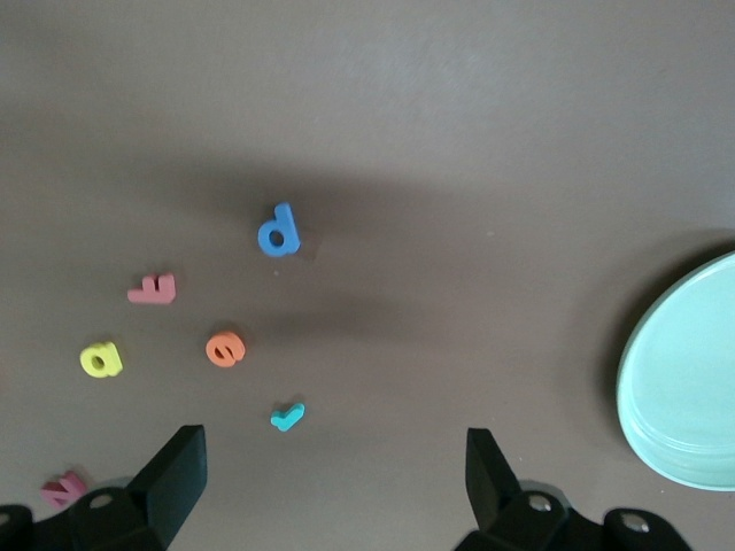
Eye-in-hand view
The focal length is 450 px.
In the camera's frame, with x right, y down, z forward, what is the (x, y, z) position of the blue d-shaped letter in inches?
(-2.3, -1.3, 11.6)
